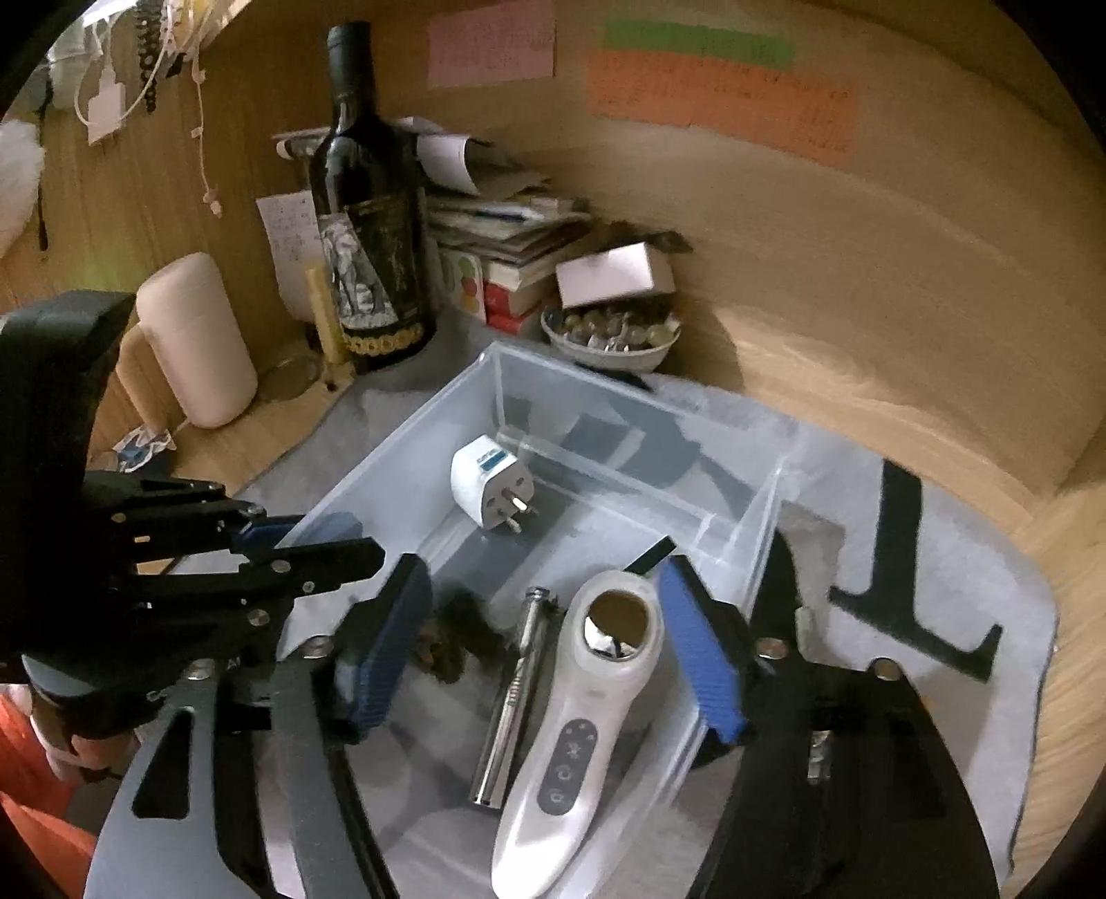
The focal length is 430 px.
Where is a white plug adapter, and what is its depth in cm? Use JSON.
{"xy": [493, 485], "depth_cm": 20.8}
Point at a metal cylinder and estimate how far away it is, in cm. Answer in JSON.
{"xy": [512, 703], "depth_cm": 15.4}
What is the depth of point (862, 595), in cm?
19.2
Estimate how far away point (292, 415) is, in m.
0.32
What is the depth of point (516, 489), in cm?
22.3
